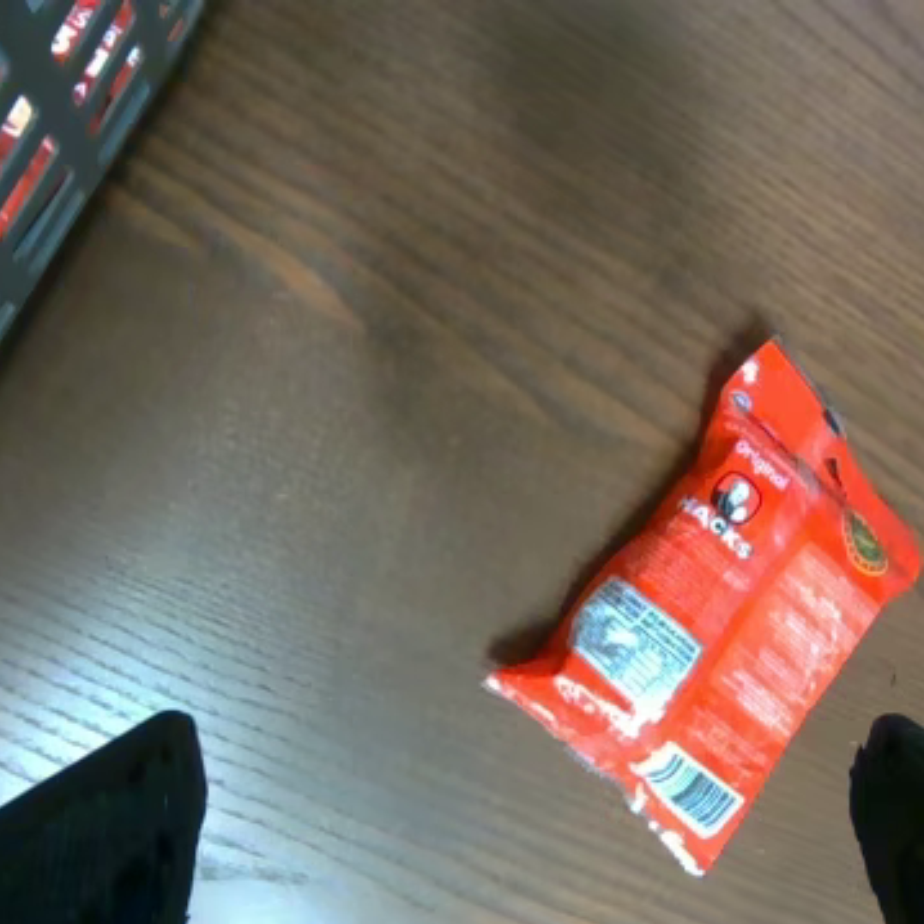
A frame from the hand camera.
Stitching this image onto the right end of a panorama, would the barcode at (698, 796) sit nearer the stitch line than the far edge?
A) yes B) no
B)
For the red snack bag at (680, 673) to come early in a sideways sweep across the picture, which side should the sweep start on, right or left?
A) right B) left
A)
